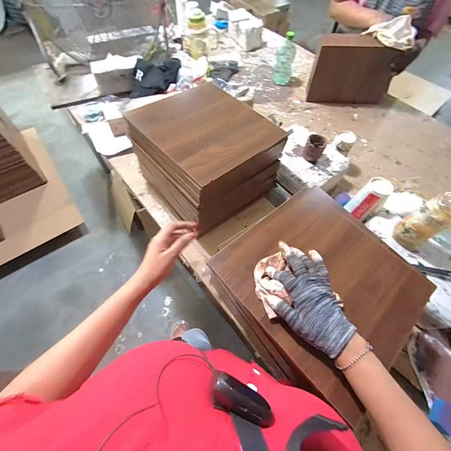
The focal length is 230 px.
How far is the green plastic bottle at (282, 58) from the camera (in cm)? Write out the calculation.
Edge pixels: (290, 30), (279, 85)
Physical size ≈ 26.3 cm
Apparent size = √((290 - 279)² + (85 - 30)²) = 56 px
Depth = focal length × physical size / apparent size = 230 × 26.3 / 56 = 108.0 cm
